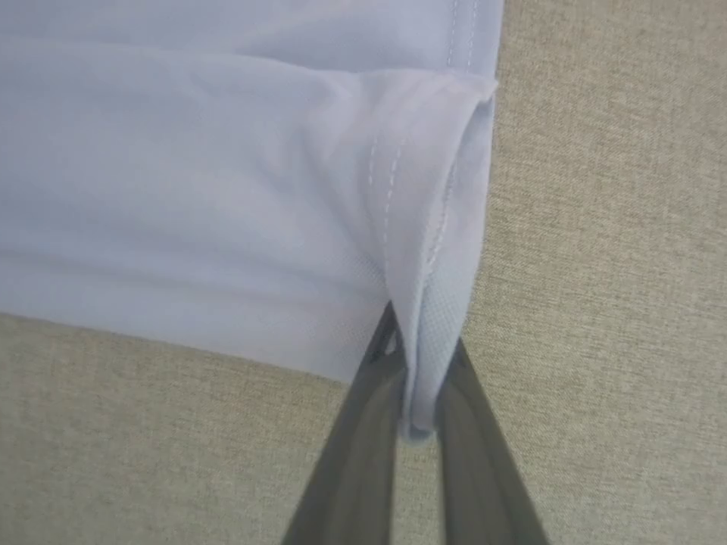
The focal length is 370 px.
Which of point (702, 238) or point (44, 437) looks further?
point (44, 437)

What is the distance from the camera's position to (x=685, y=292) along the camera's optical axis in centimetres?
12.8

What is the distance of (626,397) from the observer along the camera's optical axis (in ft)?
0.431

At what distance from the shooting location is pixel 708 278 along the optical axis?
0.127 m

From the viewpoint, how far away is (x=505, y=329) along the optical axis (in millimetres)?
131

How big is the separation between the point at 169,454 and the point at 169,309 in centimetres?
5.4

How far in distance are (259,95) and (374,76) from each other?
4.0 centimetres

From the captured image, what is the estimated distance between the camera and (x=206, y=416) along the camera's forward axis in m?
0.143

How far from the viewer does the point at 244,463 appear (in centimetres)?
14.2

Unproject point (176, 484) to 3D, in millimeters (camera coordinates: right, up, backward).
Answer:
(-69, -78, -143)

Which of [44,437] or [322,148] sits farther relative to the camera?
[44,437]

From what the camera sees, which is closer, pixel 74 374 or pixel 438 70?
pixel 438 70

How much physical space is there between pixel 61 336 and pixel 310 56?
0.454ft

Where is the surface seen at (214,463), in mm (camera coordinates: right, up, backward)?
(-54, -71, -143)

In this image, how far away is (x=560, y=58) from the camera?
12.9 centimetres

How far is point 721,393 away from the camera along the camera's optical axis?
0.128 meters

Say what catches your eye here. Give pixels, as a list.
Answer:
- stitched hem (424, 303)

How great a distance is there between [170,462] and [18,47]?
0.163 metres
